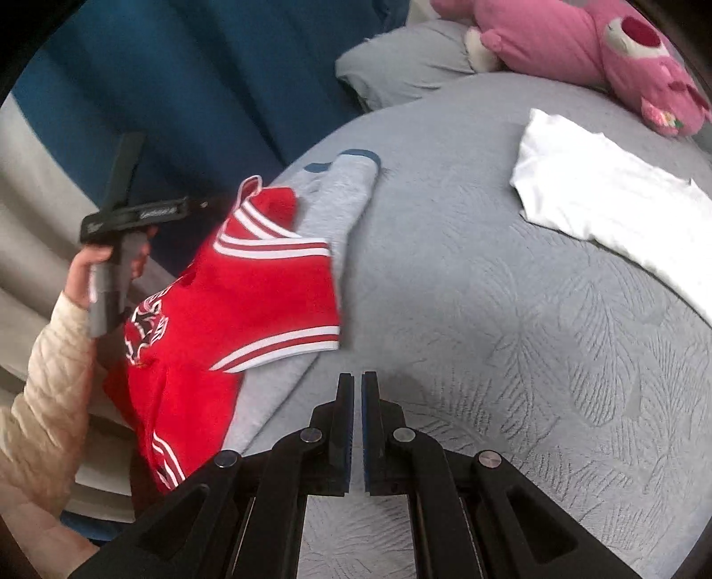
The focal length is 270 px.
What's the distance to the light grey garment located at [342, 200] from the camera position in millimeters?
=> 218 mm
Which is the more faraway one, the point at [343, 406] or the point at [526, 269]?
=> the point at [526, 269]
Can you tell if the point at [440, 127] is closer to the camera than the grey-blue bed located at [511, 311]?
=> no
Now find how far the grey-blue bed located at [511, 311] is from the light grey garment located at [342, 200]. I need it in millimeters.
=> 157 mm
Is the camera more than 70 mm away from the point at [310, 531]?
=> yes
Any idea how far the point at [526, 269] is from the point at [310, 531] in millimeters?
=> 217 mm
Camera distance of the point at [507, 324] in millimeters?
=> 145 mm
